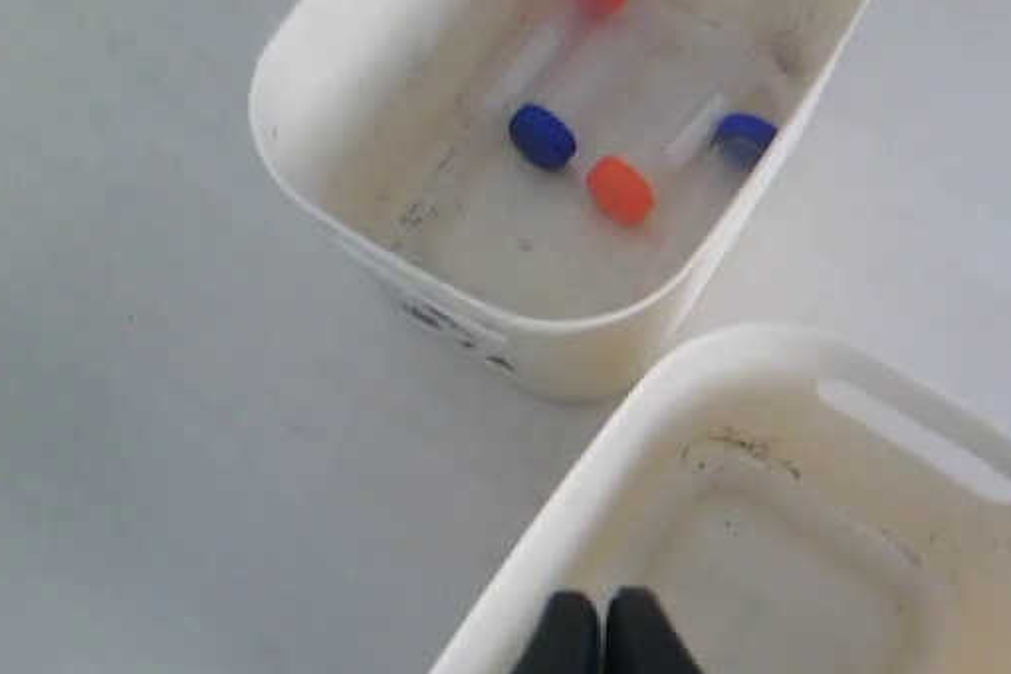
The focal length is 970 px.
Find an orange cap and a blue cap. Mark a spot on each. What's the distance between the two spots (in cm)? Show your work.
Orange cap: at (617, 191), depth ≈ 47.6 cm
Blue cap: at (542, 135), depth ≈ 48.4 cm
Difference in the image plane ≈ 4.7 cm
Depth difference = 48.4 − 47.6 = 0.8 cm
Straight-line distance = √(difference in the image plane² + depth difference²) = √(4.7² + 0.8²) = 4.8 cm
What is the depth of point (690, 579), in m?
0.443
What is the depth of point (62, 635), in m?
0.444
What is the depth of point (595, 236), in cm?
49.1
